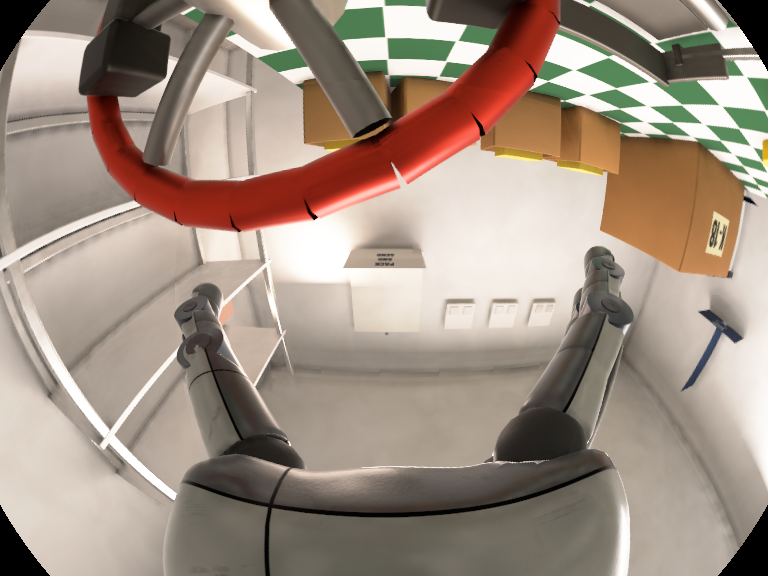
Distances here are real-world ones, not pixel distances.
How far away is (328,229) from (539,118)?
4.496 feet

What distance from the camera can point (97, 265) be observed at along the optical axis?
0.590 metres

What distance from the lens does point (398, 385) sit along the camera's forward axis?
204.2cm

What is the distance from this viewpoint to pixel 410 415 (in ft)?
5.782

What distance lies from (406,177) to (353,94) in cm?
3.4

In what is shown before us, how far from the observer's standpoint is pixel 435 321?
1940mm

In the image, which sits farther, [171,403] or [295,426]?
[295,426]

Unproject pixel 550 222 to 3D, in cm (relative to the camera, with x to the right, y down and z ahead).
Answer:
(116.0, -45.6, 156.3)

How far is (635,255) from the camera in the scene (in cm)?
159.9

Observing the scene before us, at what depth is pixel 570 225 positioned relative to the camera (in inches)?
61.32

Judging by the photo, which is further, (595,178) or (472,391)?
(472,391)

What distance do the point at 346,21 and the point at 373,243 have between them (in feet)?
4.703

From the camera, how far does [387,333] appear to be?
194.0 cm

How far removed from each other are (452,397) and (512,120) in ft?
6.135

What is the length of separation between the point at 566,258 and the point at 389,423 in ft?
5.834

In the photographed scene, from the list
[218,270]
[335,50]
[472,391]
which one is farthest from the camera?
[472,391]

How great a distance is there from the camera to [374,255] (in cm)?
159.5

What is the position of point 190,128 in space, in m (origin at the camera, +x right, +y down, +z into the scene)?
(-1.082, -0.892, 1.018)

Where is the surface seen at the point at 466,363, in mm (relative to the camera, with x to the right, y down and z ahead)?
(699, 639, 2117)

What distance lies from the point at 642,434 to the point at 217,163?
12.233 feet

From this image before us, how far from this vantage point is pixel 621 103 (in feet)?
1.239

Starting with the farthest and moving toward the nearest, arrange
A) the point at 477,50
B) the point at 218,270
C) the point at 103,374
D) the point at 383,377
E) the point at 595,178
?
1. the point at 383,377
2. the point at 595,178
3. the point at 218,270
4. the point at 103,374
5. the point at 477,50

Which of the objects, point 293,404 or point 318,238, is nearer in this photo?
point 318,238
